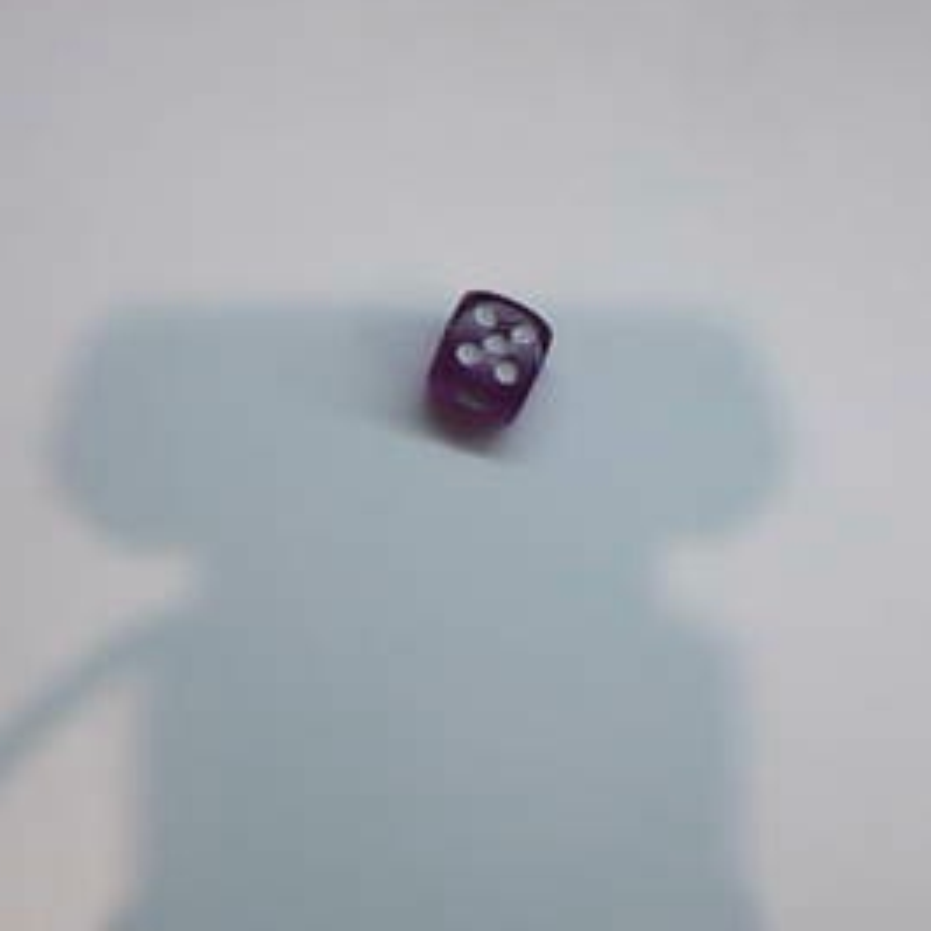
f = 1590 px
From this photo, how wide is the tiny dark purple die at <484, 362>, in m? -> About 0.012 m
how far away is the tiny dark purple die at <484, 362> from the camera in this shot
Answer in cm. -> About 18.9 cm
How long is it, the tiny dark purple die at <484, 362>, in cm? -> About 1.9 cm
